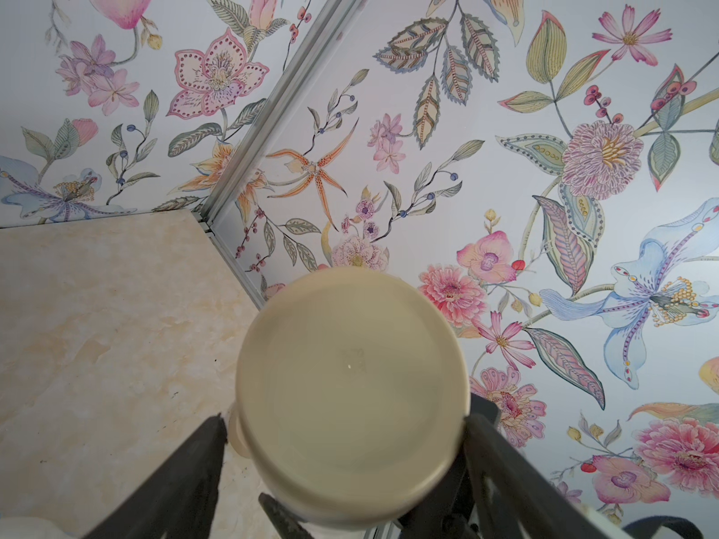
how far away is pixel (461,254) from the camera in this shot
54 cm.

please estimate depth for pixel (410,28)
49 cm.

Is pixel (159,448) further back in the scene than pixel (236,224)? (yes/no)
No.

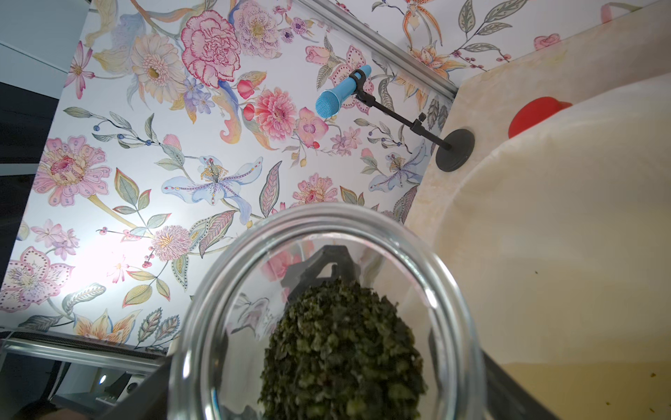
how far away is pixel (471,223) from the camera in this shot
20 cm.

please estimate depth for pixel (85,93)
56 cm.

